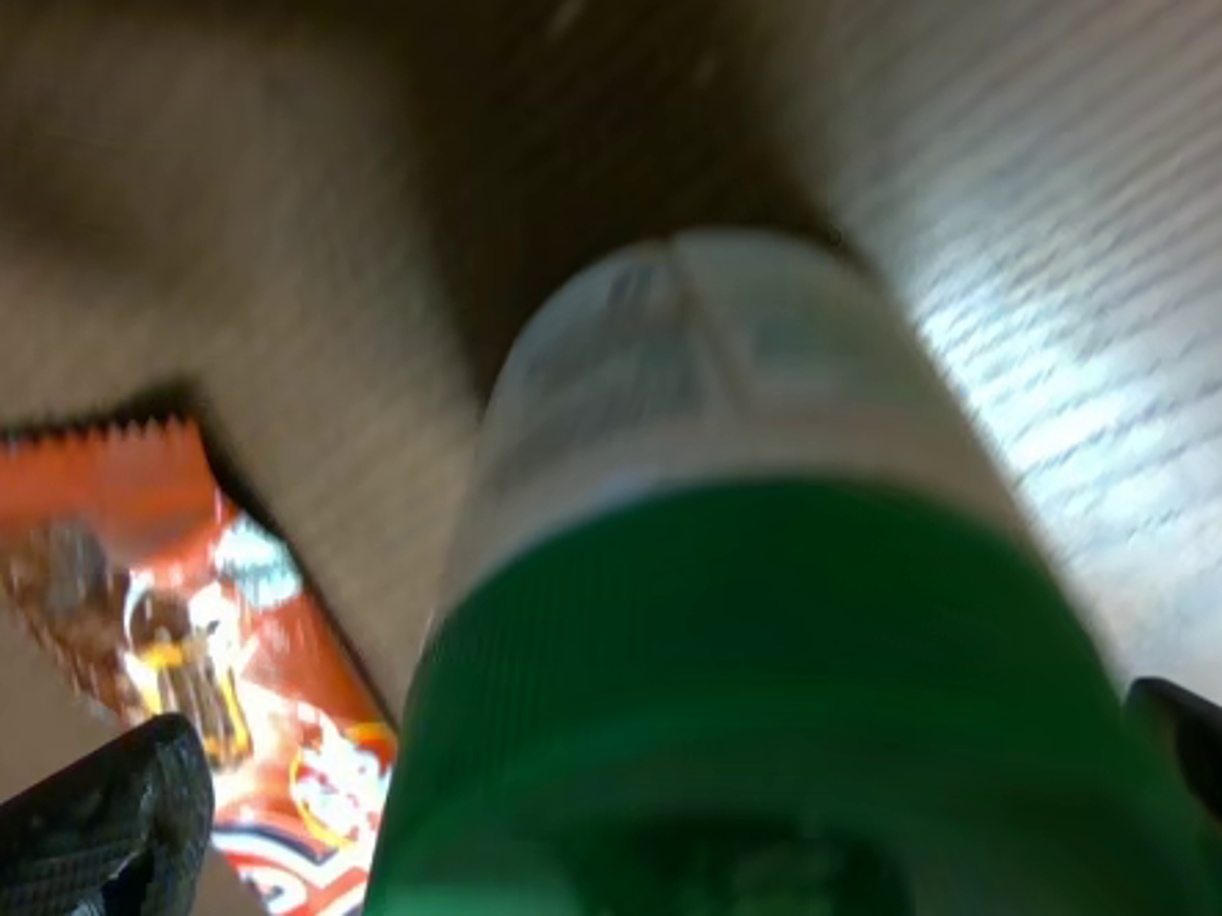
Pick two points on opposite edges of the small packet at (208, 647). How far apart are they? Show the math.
Actual size ≈ 4.1 cm
Edges: (117, 716), (303, 577)
Size in the image = √((303 − 117)² + (716 − 577)²) = 232 px
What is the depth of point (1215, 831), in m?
0.069
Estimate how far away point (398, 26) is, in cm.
11.1
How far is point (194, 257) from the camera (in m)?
0.127
